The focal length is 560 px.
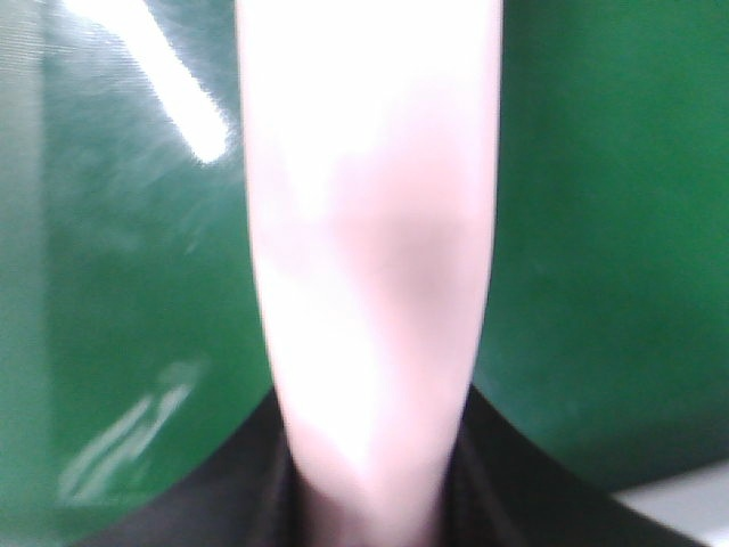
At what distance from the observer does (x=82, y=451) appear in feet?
0.773

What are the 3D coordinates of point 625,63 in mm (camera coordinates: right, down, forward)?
(96, -71, 208)

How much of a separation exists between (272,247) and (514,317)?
163mm

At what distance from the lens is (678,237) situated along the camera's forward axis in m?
0.224

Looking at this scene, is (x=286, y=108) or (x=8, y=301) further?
(x=8, y=301)

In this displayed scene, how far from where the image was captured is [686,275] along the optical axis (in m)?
0.227

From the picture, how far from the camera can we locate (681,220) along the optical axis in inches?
8.75

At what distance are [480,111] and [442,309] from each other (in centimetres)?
3.0

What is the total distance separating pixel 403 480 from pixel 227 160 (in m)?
0.155

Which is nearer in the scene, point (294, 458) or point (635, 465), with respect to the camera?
point (294, 458)

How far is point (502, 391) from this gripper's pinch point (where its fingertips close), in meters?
0.133

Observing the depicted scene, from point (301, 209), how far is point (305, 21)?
0.026 m

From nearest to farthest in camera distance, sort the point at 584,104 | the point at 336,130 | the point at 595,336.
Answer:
the point at 336,130, the point at 584,104, the point at 595,336

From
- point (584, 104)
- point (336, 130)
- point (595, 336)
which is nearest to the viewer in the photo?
point (336, 130)

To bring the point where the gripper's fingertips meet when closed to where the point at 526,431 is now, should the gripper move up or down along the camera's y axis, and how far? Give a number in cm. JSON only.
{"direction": "down", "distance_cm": 4.7}

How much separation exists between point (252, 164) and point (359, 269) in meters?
0.024

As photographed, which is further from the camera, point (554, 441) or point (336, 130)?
point (554, 441)

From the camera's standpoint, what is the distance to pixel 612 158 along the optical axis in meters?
0.216

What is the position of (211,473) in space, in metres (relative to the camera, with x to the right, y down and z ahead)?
(-0.020, 0.029, 0.074)

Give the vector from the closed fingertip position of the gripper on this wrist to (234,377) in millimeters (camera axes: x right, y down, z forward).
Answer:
(-55, 21, 111)

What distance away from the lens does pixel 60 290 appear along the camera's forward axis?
220 millimetres

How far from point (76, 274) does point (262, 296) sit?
0.158 m

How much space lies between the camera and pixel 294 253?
84mm

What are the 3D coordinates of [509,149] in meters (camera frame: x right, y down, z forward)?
(0.055, -0.040, 0.214)

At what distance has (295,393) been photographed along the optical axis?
0.309ft

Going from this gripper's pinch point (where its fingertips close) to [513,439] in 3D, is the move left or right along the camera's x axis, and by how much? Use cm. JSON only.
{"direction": "right", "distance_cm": 2.1}

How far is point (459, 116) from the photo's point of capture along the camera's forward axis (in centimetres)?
8.1
